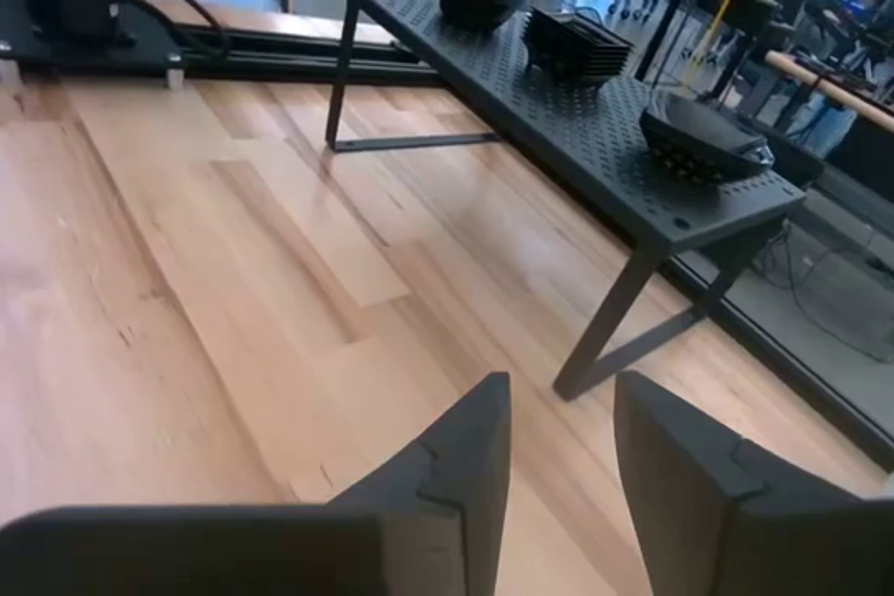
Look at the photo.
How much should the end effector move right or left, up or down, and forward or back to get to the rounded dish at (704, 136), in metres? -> 0.108 meters to the right / 0.035 meters up / 0.260 meters forward
